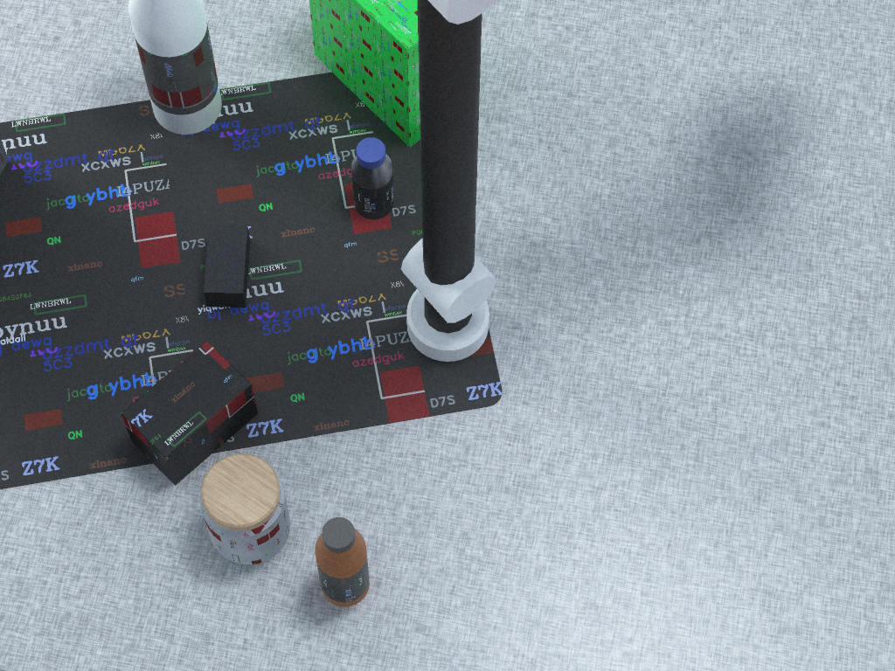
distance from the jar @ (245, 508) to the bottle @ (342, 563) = 0.11 meters
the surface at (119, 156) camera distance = 2.04 meters
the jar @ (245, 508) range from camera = 1.75 meters
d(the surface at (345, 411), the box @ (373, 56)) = 0.37 meters
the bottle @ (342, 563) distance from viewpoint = 1.72 meters
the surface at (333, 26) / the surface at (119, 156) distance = 0.28 meters
